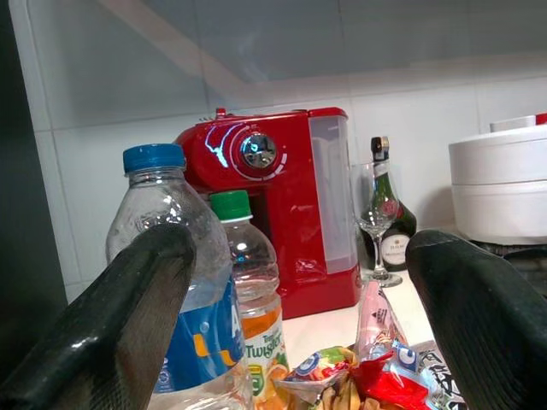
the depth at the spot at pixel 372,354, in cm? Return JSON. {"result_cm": 22.0}
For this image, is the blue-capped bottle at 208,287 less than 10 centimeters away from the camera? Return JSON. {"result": false}
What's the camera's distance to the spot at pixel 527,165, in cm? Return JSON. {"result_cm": 49.2}
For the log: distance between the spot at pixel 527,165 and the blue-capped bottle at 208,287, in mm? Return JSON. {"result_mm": 523}
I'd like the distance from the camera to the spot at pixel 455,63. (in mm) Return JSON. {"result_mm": 785}
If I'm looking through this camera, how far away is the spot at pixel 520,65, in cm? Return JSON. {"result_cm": 81.3}
